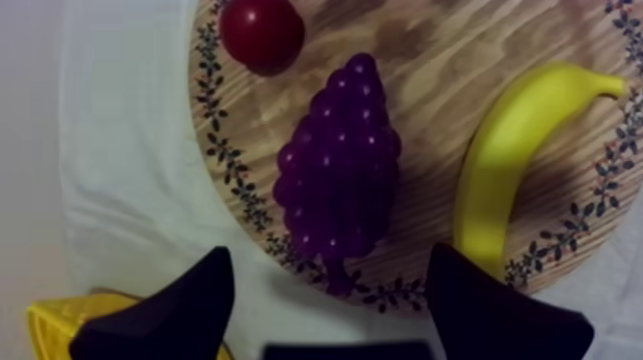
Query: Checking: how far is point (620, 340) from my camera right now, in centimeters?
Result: 18.8 centimeters.
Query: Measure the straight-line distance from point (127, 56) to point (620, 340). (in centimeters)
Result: 48.3 centimeters.
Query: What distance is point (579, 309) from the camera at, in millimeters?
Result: 199 millimeters.
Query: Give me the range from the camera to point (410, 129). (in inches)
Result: 8.8 inches.
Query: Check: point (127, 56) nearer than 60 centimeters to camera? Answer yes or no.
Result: Yes.
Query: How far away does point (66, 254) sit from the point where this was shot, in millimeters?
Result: 403 millimeters.
